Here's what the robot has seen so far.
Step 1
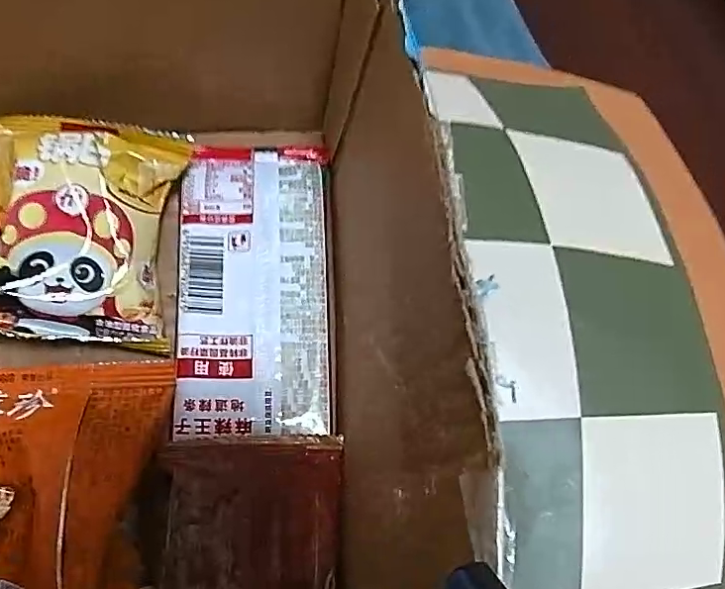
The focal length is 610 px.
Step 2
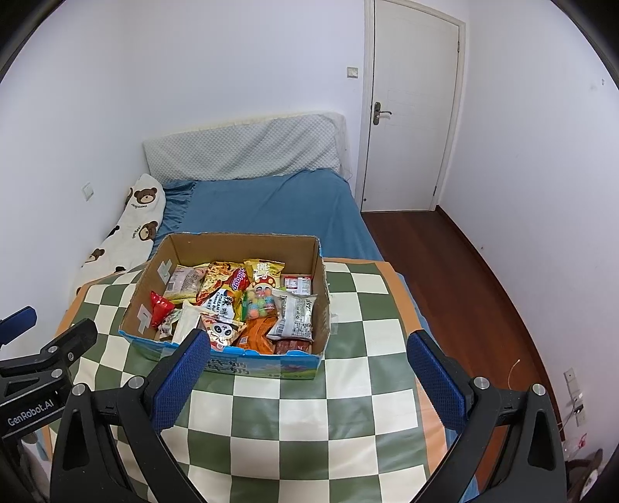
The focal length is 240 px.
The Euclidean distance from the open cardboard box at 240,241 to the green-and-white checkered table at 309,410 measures 33 cm.
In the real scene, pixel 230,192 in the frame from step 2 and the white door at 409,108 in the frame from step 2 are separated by 147 cm, point to point.
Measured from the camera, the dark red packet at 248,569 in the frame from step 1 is 17 cm away.
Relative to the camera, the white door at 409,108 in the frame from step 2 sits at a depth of 143 cm.
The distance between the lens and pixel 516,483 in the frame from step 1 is 21 cm.
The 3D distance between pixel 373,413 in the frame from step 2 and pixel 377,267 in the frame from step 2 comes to 37 cm.
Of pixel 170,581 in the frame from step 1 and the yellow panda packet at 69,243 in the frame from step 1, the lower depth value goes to pixel 170,581 in the frame from step 1.
